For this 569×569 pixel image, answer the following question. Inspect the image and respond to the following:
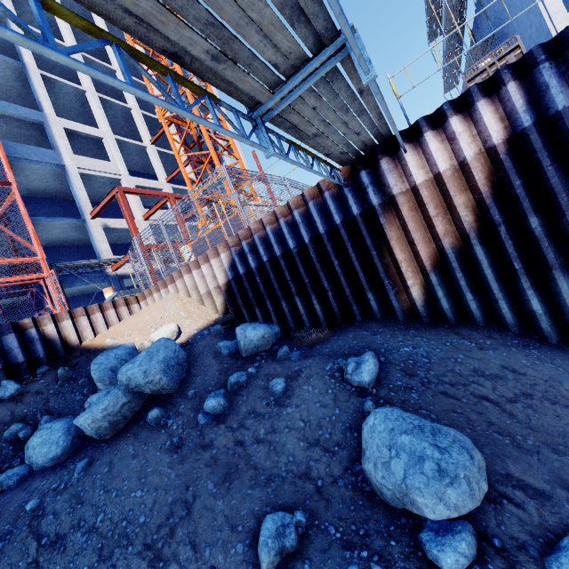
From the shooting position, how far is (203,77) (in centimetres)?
297

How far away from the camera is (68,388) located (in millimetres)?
8180

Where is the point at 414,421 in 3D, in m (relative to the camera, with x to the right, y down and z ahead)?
(1.62, 1.71, 3.54)

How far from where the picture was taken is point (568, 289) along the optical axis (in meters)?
5.42

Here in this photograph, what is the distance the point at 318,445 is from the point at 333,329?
12.1 feet

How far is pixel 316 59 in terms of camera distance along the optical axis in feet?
10.8

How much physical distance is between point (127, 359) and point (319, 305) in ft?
18.5

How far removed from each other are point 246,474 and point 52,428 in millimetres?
5080

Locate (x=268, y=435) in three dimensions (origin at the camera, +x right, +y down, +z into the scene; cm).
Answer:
(-27, 264, 499)

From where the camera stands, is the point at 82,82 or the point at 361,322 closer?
the point at 361,322

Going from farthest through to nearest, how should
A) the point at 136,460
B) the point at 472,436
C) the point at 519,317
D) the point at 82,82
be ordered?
the point at 82,82, the point at 519,317, the point at 136,460, the point at 472,436

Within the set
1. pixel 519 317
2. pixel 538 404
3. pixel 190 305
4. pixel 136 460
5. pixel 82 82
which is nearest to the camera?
pixel 538 404

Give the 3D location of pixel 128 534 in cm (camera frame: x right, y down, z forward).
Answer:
(-224, 359, 408)

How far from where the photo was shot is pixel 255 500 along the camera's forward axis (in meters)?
4.02

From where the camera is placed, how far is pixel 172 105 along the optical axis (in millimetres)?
2486

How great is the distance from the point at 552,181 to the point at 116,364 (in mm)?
10643

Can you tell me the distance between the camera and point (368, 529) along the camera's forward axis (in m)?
3.39

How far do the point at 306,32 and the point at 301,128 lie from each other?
1.68 meters

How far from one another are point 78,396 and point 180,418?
409 centimetres

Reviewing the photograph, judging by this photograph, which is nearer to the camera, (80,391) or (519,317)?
(519,317)

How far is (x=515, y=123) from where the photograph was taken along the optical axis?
17.9 feet

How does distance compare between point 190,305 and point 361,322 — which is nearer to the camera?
point 361,322

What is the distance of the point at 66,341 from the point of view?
31.4ft
